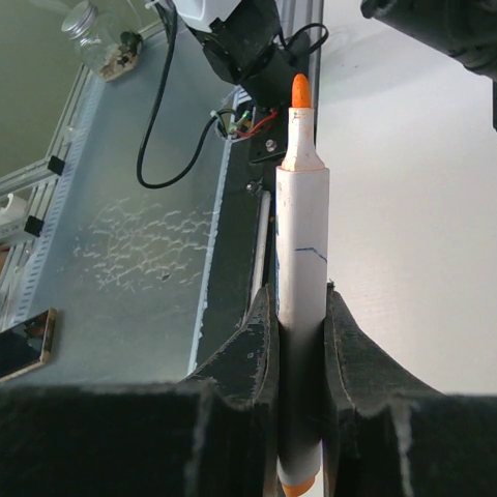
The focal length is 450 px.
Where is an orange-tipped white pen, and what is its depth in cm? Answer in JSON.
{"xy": [300, 175], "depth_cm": 10.3}
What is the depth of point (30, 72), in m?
1.482
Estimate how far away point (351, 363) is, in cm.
8.6
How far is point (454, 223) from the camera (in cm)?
38.7
